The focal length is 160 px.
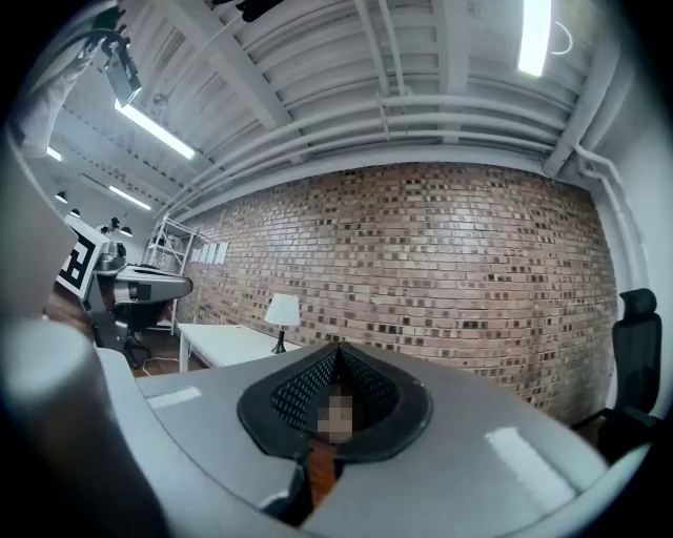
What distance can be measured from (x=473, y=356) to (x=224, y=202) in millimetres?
3449

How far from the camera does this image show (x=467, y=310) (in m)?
0.802

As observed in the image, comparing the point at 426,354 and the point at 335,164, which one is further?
the point at 335,164

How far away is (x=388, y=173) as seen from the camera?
4.187 feet

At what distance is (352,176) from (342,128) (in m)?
0.441

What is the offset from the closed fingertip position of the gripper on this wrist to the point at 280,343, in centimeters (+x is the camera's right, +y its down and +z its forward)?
(-34.7, 43.3, 77.8)

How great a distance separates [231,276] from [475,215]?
2339mm

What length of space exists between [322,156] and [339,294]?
160.7cm

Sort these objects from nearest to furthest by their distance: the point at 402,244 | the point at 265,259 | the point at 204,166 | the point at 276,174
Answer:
1. the point at 402,244
2. the point at 265,259
3. the point at 276,174
4. the point at 204,166

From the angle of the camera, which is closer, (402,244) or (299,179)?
(402,244)

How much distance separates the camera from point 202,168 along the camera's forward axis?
6.934 ft

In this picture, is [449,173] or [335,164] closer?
[449,173]

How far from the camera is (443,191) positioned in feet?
3.480

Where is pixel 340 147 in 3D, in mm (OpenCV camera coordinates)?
(26, -1388, 1647)

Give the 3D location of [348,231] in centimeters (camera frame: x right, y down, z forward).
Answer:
(8.3, -25.5, 123.6)

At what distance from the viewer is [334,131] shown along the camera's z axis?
3.833ft

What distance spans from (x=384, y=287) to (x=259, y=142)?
1853 millimetres

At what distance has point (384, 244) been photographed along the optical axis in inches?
43.56

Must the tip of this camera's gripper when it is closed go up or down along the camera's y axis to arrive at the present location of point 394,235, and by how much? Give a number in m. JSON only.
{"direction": "up", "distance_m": 0.256}

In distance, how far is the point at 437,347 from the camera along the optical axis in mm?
805

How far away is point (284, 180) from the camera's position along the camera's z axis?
1743 mm

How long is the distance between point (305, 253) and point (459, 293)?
1163mm

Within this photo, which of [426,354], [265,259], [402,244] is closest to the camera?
[426,354]

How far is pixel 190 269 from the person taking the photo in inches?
79.94

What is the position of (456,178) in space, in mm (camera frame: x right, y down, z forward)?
(992, -718, 1049)

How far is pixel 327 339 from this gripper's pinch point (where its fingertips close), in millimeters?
1056

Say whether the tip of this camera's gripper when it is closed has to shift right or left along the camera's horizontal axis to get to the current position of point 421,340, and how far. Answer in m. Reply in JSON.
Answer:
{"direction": "right", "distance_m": 0.514}
